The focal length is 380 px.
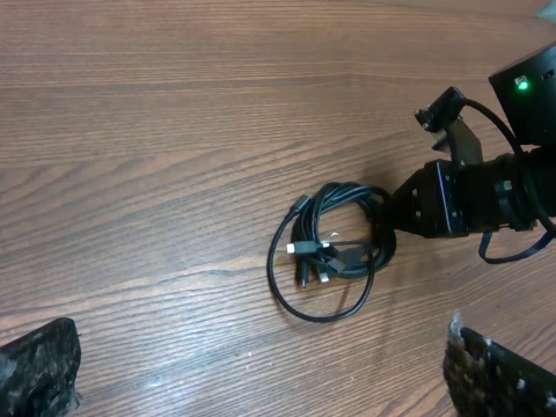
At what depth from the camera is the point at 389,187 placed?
0.46 metres

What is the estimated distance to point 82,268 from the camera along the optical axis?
301 mm

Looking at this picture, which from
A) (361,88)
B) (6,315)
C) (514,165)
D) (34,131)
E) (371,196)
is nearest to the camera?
(6,315)

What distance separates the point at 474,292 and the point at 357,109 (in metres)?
0.27

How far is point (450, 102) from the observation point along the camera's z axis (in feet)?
1.12

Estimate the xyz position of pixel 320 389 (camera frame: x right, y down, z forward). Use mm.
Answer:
(37, 158, 327)

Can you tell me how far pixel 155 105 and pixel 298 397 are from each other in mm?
315

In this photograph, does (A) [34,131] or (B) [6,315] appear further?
(A) [34,131]

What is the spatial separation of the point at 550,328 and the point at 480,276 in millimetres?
107

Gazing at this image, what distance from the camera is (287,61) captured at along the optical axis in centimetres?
49.6

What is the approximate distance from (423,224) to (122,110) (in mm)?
313

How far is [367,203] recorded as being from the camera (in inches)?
16.59

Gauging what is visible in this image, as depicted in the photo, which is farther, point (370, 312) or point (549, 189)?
point (370, 312)

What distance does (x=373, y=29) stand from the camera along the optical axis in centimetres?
60.0

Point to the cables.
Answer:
[330, 250]

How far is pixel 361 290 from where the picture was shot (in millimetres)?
384

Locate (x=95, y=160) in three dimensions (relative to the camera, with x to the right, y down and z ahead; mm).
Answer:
(-170, -45, 345)

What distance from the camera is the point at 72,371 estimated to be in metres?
0.09
